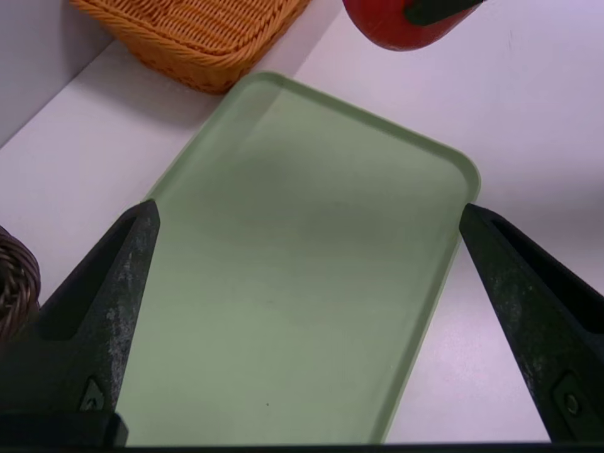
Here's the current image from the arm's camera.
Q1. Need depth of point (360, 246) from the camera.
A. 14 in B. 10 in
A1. A

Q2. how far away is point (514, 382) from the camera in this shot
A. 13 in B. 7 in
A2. A

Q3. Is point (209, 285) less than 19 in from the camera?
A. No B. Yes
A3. B

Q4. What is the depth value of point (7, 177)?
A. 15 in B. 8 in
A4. A

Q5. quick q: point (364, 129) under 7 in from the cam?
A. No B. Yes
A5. A

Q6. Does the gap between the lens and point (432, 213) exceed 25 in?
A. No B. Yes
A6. A

